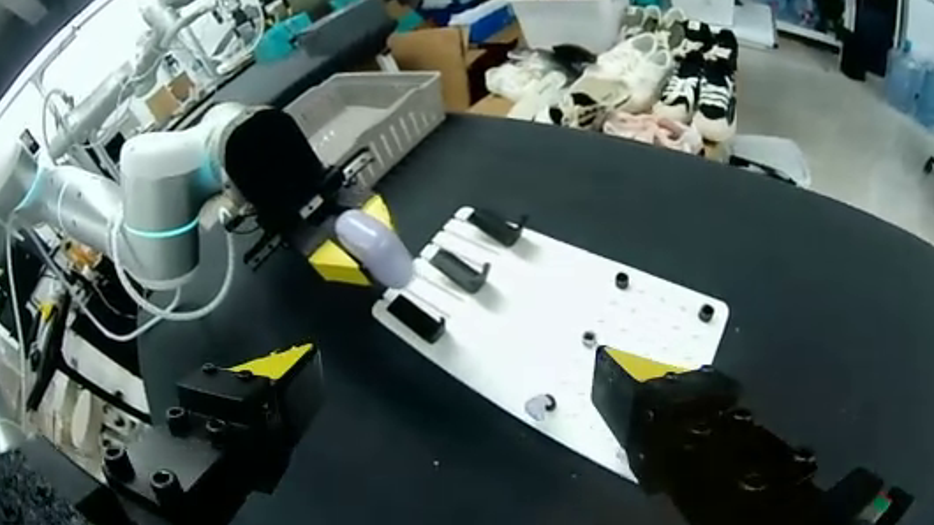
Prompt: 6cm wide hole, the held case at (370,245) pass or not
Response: yep

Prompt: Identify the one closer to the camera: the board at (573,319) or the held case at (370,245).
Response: The held case is the nearer one.

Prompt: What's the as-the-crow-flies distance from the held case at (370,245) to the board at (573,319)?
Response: Straight line: 18.2cm.

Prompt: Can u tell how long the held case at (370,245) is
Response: It measures roughly 5.7cm.

